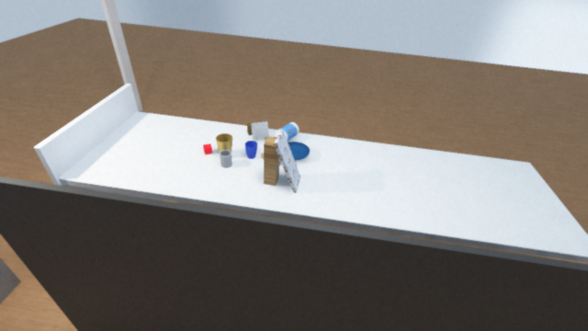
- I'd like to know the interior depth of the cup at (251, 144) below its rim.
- 60 millimeters
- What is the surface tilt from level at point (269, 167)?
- 90°
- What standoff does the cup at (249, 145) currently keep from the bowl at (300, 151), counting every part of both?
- 107 millimeters
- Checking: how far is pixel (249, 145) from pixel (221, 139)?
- 120 millimeters
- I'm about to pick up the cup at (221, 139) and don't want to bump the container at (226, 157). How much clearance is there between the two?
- 14 millimeters
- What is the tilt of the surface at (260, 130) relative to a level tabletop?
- 60°
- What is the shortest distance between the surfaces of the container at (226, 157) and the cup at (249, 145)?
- 65 millimeters
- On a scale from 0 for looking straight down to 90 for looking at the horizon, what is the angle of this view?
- 52°
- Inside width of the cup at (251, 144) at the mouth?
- 51 millimeters
